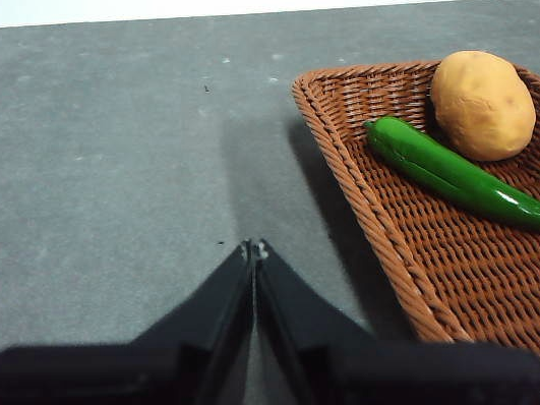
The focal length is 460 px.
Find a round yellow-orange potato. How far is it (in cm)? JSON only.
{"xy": [482, 100], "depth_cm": 33.1}
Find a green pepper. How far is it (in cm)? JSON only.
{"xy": [436, 168], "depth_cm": 31.3}
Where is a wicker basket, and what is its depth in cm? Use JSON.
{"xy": [473, 278], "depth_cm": 26.1}
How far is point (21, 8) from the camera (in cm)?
69.9
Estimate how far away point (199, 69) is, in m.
0.556
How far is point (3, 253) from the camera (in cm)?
30.2
